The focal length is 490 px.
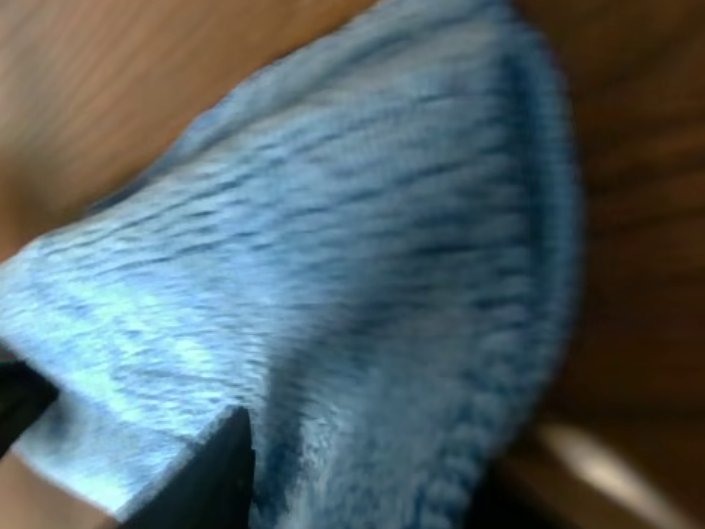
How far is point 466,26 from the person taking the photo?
7.4 cm

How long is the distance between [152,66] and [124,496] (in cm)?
16.4

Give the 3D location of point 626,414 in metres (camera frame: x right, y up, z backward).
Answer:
(0.040, -0.022, -0.073)

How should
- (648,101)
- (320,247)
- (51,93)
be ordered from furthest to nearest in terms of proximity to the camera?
(51,93) → (320,247) → (648,101)

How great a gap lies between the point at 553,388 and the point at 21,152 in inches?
9.82

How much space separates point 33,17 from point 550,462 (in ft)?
0.759

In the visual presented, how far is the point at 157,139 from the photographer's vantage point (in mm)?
142

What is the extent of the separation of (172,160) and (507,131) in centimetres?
9.6

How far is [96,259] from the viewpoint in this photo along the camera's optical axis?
15.0cm

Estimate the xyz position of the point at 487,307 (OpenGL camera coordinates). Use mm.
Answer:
(21, -7, -79)

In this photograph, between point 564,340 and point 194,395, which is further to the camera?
point 194,395

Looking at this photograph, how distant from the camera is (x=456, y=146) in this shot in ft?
0.249

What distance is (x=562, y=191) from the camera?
7.1 centimetres

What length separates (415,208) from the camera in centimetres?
8.2

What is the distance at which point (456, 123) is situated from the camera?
0.075 m

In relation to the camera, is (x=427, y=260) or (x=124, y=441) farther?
(x=124, y=441)

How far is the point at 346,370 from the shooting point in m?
0.096

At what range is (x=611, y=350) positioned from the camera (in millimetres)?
73

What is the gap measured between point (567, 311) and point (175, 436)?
5.15 inches

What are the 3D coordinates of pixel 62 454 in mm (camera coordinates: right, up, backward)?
(-142, -93, -230)

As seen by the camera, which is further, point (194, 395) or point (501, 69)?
point (194, 395)

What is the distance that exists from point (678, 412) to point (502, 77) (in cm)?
5.3

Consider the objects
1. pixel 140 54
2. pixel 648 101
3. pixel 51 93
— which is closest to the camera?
pixel 648 101
